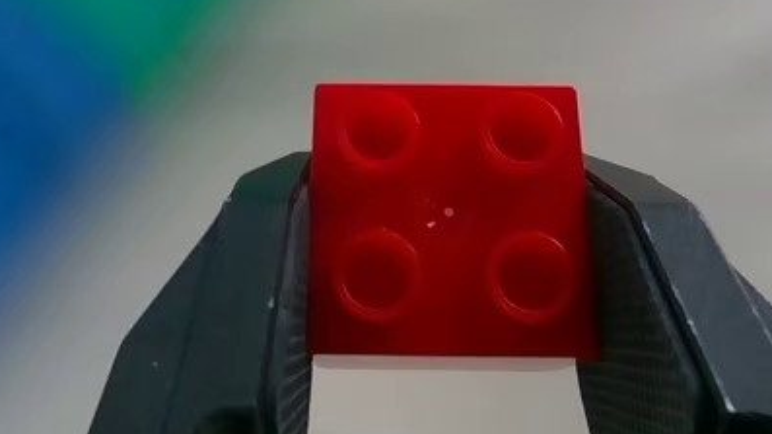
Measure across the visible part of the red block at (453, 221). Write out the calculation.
Real span ~ 3.1 cm
Edges: (452, 357), (456, 85)
Apparent span = sqrt((456 - 452)**2 + (357 - 85)**2) = 272 px
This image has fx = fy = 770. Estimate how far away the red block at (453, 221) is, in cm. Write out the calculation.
Depth = focal length * real span / apparent span = 770 * 3.1 / 272 = 8.8 cm
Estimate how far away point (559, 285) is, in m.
0.084
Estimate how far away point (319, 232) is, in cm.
8.8
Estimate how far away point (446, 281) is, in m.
0.085
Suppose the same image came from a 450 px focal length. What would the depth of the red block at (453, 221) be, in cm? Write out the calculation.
Depth = focal length * real span / apparent span = 450 * 3.1 / 272 = 5.1 cm
